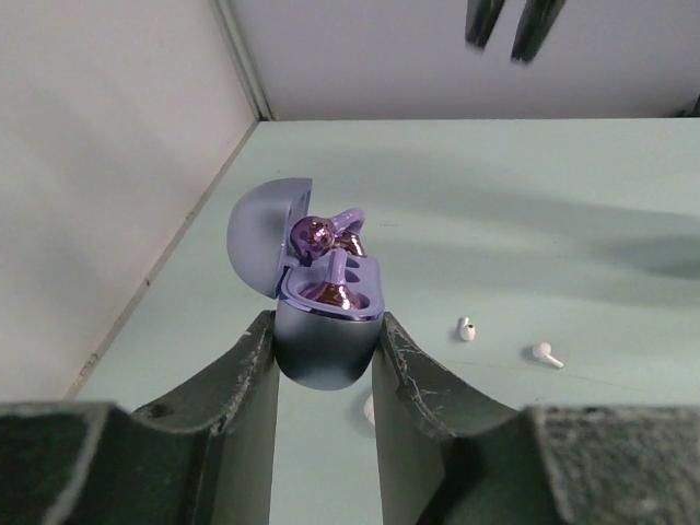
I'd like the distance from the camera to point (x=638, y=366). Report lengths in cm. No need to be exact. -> About 45 cm
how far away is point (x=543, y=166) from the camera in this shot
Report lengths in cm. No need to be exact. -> About 66 cm
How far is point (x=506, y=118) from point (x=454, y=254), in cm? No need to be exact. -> About 34 cm
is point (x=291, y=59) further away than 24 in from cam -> Yep
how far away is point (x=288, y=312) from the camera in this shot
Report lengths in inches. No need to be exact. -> About 4 in
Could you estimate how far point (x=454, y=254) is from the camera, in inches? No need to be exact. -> About 23 in
